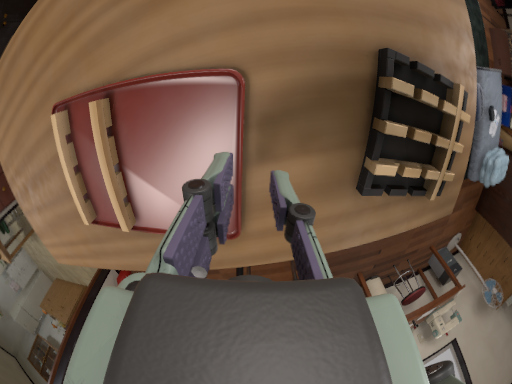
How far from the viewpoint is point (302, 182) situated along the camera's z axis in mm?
216

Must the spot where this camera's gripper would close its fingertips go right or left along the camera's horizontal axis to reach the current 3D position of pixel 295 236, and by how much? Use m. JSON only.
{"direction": "right", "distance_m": 0.022}

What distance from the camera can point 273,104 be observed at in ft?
0.56

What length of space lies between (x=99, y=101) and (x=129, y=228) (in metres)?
0.17

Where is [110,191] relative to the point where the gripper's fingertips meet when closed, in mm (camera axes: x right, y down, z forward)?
(-171, -1, 53)

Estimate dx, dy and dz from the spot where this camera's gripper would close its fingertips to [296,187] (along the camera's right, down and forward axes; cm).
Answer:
(5.0, -0.5, 8.6)

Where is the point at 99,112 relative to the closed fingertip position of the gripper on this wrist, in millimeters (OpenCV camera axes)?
(-159, -83, 10)

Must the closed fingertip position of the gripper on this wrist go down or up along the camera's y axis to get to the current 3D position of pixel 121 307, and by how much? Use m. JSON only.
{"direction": "down", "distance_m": 0.028}

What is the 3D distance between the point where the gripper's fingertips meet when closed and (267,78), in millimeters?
110

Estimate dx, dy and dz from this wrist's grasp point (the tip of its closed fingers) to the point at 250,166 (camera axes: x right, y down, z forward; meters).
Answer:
(-0.003, -0.027, 0.073)

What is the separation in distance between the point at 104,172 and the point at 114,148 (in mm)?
30

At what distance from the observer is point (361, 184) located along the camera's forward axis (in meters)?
0.21

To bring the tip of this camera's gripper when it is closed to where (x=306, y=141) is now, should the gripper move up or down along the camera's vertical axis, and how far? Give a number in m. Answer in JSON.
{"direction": "up", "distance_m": 0.052}

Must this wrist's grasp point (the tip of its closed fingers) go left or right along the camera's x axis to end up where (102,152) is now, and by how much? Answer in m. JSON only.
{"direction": "left", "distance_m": 0.164}

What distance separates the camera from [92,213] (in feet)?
0.73

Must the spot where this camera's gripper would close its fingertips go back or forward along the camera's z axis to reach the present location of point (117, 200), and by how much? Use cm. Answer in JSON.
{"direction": "forward", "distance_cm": 6.0}

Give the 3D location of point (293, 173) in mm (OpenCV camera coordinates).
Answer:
(41, -20, 210)

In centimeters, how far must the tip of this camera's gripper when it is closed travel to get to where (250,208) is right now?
10.2

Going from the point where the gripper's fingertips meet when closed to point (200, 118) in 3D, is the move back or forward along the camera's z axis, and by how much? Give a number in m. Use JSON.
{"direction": "forward", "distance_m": 0.041}

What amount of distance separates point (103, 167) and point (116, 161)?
0.02m
